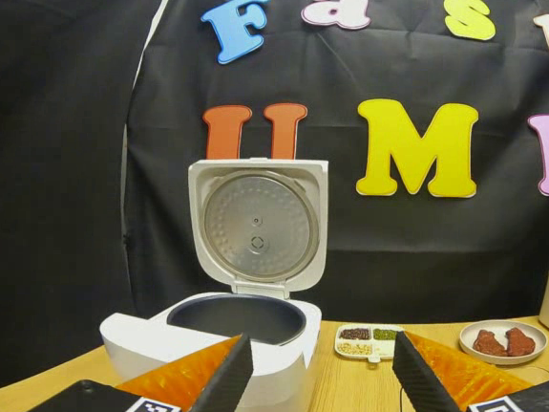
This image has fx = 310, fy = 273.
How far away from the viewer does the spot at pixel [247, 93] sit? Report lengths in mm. ~812mm
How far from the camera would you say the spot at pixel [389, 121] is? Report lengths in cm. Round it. ~71cm
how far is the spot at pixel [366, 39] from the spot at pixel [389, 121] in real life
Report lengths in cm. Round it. ~30cm
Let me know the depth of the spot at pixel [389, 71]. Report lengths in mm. ~702mm
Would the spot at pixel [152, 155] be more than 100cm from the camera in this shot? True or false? false
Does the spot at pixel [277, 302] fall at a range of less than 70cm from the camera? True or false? true
